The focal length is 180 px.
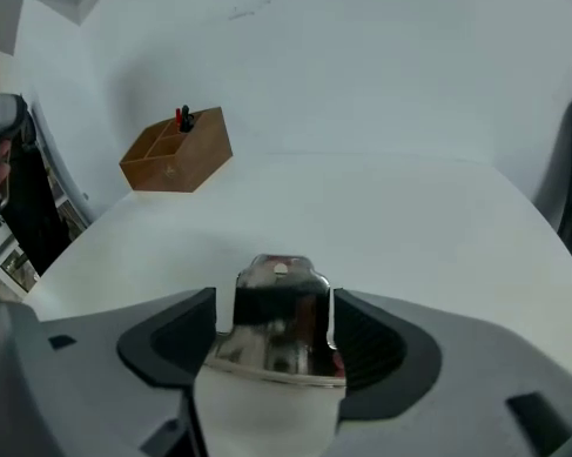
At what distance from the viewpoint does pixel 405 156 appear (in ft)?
1.01

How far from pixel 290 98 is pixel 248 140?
131 mm

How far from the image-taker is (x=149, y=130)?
30.9 cm

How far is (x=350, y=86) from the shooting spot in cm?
24.2

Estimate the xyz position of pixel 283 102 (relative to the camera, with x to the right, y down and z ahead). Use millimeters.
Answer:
(-1, -236, 285)

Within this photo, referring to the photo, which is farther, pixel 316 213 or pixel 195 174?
pixel 195 174

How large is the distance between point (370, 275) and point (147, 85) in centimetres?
60.2

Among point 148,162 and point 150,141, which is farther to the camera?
point 150,141

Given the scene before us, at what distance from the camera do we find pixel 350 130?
30.0 cm

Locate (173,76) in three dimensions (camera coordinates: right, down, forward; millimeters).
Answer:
(-250, -335, 264)

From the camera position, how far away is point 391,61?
7.69 inches

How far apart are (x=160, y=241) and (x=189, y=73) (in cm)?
35.2

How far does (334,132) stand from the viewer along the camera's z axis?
0.31m

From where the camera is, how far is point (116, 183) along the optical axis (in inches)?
18.72

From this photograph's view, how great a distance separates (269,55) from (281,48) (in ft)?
0.08

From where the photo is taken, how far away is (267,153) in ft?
1.21

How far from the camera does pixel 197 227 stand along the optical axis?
0.24 meters

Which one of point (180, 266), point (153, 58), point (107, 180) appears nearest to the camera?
point (180, 266)

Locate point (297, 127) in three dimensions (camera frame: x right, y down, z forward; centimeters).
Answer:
(2.6, -19.8, 31.6)

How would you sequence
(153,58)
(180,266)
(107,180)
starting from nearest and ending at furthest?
(180,266) → (153,58) → (107,180)

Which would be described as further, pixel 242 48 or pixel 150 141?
pixel 150 141

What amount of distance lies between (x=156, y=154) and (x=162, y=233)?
0.17m

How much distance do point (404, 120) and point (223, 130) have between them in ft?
1.20
